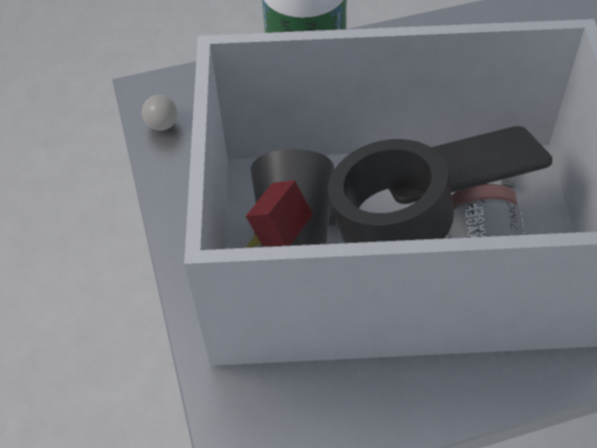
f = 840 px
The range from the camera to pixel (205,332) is seventy-three centimetres.
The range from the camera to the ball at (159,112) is ninety-three centimetres.
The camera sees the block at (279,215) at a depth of seventy centimetres.
